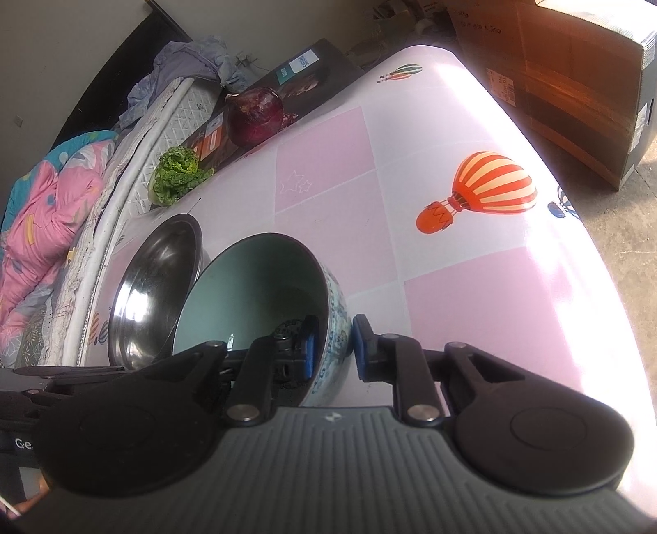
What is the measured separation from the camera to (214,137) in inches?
24.34

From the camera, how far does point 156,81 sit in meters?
1.072

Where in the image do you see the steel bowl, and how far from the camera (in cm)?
(156, 283), 29.8 cm

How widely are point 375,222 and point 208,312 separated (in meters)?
0.123

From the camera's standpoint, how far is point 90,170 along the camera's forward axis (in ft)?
2.565

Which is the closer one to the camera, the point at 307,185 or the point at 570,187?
the point at 307,185

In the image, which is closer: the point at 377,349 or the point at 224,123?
the point at 377,349

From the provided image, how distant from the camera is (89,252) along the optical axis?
55.8 cm

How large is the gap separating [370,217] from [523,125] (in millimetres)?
824

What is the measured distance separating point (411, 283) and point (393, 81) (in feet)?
0.776

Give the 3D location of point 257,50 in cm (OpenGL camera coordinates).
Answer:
(-40.8, 108.5, -136.8)

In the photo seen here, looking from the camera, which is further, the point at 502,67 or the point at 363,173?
the point at 502,67

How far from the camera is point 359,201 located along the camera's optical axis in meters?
0.223

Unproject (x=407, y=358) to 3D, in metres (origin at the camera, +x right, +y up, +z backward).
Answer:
(0.021, -0.030, -0.082)

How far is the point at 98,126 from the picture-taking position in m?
1.452

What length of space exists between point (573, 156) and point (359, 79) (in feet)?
2.188

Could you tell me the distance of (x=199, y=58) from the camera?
1.098m

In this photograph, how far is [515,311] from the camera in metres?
0.135
